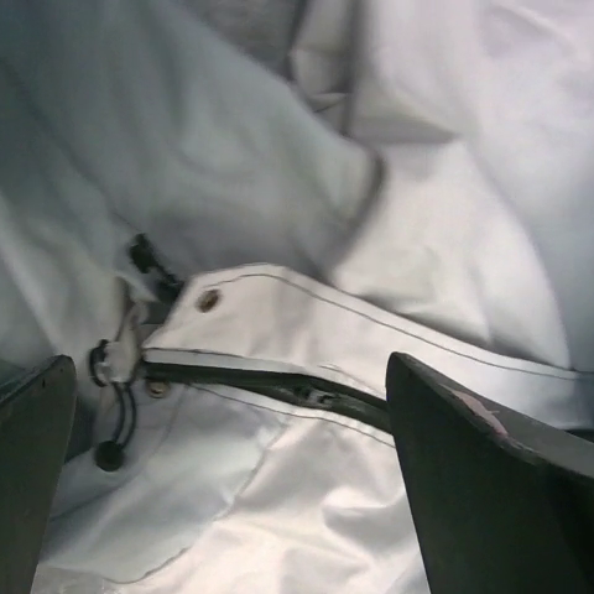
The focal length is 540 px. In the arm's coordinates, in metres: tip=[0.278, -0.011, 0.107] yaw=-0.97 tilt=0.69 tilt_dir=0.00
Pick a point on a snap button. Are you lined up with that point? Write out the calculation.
Snap button: at (207, 300)
Spot straight below the gripper: (145, 285)
Offset right in the picture ≈ 0.025 m
Offset up in the picture ≈ -0.008 m
Picture right, in the arm's axes = (cos(yaw), sin(yaw)) = (cos(-0.97), sin(-0.97)) = (0.565, -0.825)
Picture up, in the arm's axes = (-sin(yaw), cos(yaw)) = (0.825, 0.565)
Move = offset right × picture right + offset up × picture up = 0.025 × (0.565, -0.825) + (-0.008) × (0.825, 0.565) = (0.008, -0.025) m
Goal = tip + move = (0.278, -0.011) + (0.008, -0.025) = (0.286, -0.036) m
Length of the move = √(0.008² + (-0.025)²) = 0.026 m
Lined up (within 0.02 m)? 0.026 ≥ 0.02, so no
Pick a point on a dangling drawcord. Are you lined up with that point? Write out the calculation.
Dangling drawcord: at (109, 458)
Spot straight below the gripper: (145, 285)
Offset right in the picture ≈ -0.022 m
Offset up in the picture ≈ -0.075 m
Picture right, in the arm's axes = (cos(yaw), sin(yaw)) = (cos(-0.97), sin(-0.97)) = (0.565, -0.825)
Picture up, in the arm's axes = (-sin(yaw), cos(yaw)) = (0.825, 0.565)
Move = offset right × picture right + offset up × picture up = -0.022 × (0.565, -0.825) + (-0.075) × (0.825, 0.565) = (-0.074, -0.024) m
Goal = tip + move = (0.278, -0.011) + (-0.074, -0.024) = (0.204, -0.035) m
Length of the move = √((-0.074)² + (-0.024)²) = 0.078 m
Lined up (within 0.02 m)? 0.078 ≥ 0.02, so no
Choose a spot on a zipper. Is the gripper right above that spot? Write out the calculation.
Zipper: at (297, 390)
Spot straight below the gripper: (145, 285)
Offset right in the picture ≈ 0.070 m
Offset up in the picture ≈ -0.061 m
Picture right, in the arm's axes = (cos(yaw), sin(yaw)) = (cos(-0.97), sin(-0.97)) = (0.565, -0.825)
Picture up, in the arm's axes = (-sin(yaw), cos(yaw)) = (0.825, 0.565)
Move = offset right × picture right + offset up × picture up = 0.070 × (0.565, -0.825) + (-0.061) × (0.825, 0.565) = (-0.011, -0.092) m
Goal = tip + move = (0.278, -0.011) + (-0.011, -0.092) = (0.267, -0.103) m
Length of the move = √((-0.011)² + (-0.092)²) = 0.093 m
Lined up (within 0.02 m)? 0.093 ≥ 0.02, so no
